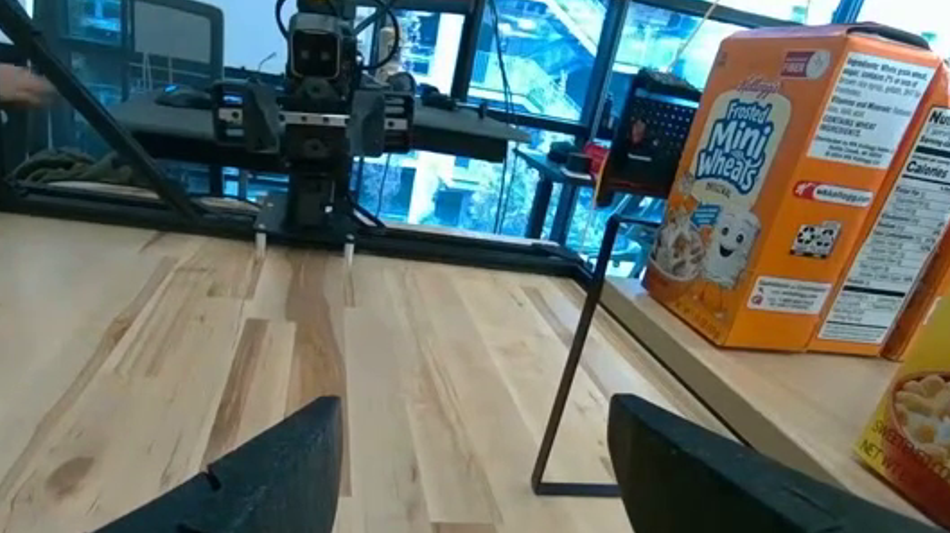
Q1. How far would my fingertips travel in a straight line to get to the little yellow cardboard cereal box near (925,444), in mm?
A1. I estimate 137mm.

